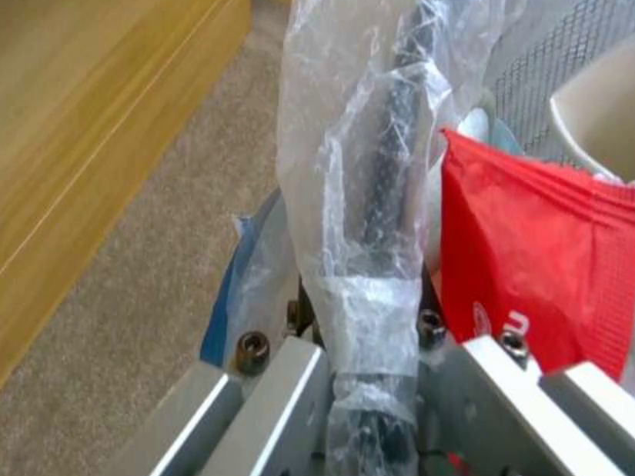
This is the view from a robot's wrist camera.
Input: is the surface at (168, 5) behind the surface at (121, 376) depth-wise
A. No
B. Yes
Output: B
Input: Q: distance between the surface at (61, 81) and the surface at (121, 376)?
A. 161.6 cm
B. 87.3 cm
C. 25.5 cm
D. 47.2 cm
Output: C
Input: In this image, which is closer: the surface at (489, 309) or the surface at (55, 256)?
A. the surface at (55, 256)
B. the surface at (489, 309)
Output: B
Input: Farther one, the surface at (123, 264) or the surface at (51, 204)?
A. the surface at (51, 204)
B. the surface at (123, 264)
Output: B
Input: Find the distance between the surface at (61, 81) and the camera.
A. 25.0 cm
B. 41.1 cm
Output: B
